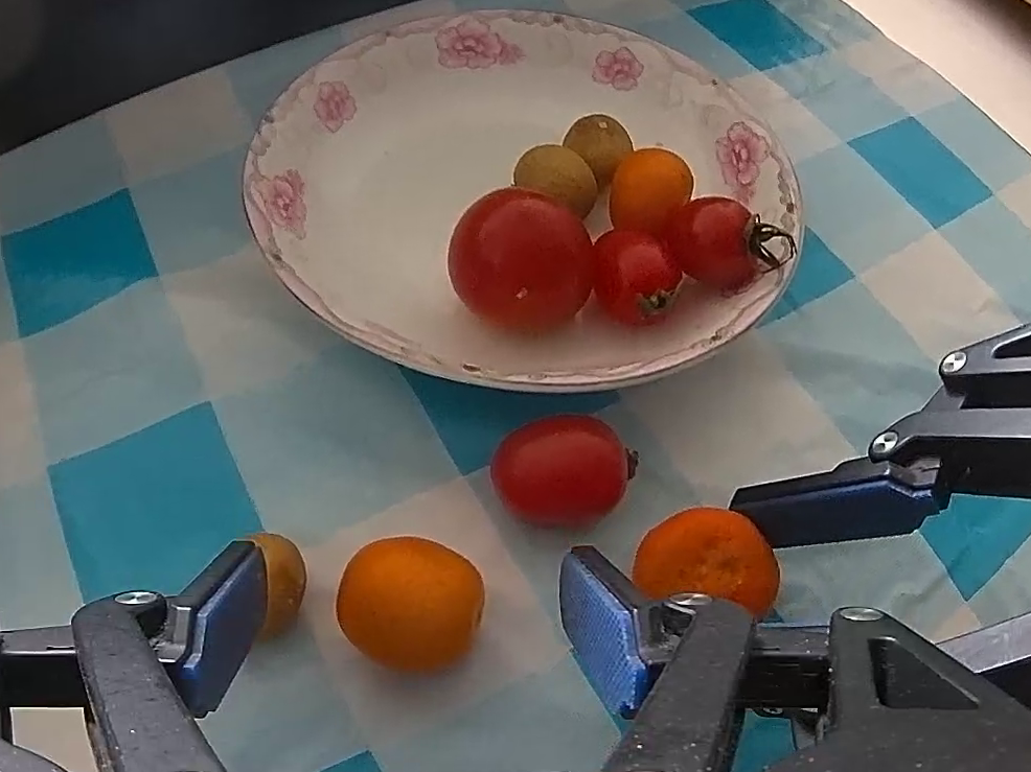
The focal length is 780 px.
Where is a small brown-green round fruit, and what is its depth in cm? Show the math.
Location: (551, 168)
Endpoints: (520, 157), (597, 194)
Span in the image = sqrt((597 - 520)**2 + (194 - 157)**2) = 85 px
Actual span ~ 2.8 cm
Distance = focal length * actual span / span in the image = 780 * 2.8 / 85 = 25.7 cm
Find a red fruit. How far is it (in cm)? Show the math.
Location: (563, 470)
Endpoints: (509, 512), (612, 430)
Span in the image = sqrt((612 - 509)**2 + (512 - 430)**2) = 132 px
Actual span ~ 3.4 cm
Distance = focal length * actual span / span in the image = 780 * 3.4 / 132 = 20.1 cm
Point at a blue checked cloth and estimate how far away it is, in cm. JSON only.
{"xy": [127, 399], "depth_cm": 23.5}
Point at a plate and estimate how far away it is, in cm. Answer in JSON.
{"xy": [376, 149], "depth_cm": 28.2}
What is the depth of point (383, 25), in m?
0.337
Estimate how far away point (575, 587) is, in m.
0.135
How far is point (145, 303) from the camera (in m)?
0.257
